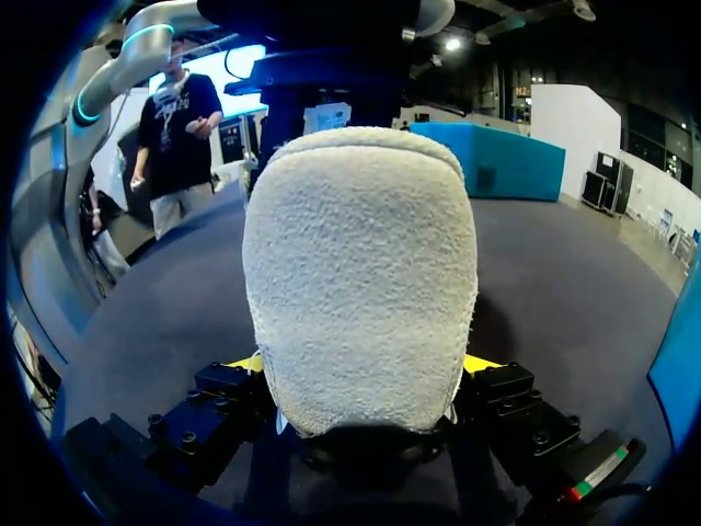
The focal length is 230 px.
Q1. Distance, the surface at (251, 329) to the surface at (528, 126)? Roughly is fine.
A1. 699 centimetres

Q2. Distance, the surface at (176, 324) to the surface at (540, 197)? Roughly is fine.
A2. 67 centimetres

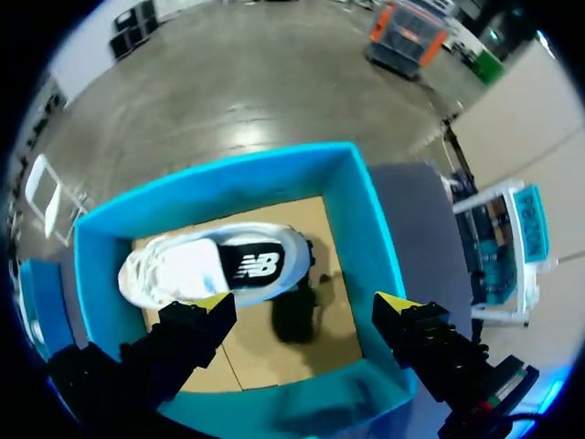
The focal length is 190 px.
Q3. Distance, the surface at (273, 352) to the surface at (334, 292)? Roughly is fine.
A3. 13 centimetres

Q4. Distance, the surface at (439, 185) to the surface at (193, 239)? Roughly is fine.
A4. 49 centimetres

